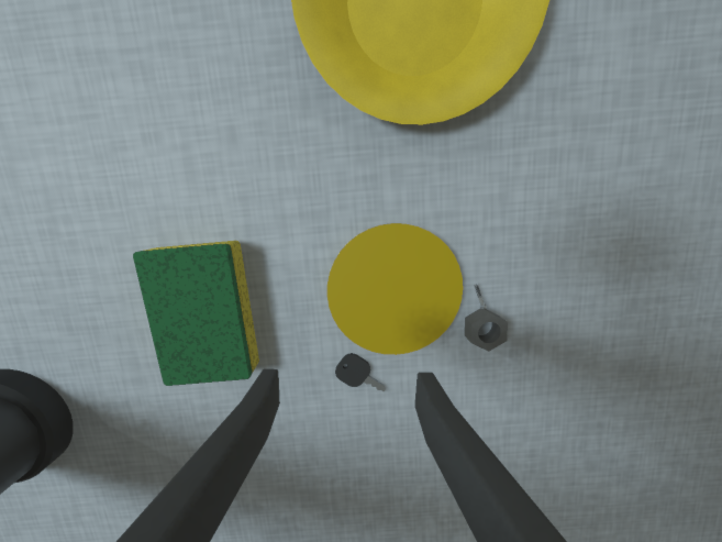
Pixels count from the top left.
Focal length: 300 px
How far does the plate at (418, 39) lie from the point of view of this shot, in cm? It's about 19.1 cm away.
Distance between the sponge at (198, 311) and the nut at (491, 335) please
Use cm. 21.0 cm
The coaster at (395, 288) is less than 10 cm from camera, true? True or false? False.
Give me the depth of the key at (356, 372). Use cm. The key at (356, 372) sits about 23.6 cm away.
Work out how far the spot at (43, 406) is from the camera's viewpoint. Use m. I'd say 0.218 m.
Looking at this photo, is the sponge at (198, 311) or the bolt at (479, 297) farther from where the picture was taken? It's the bolt.
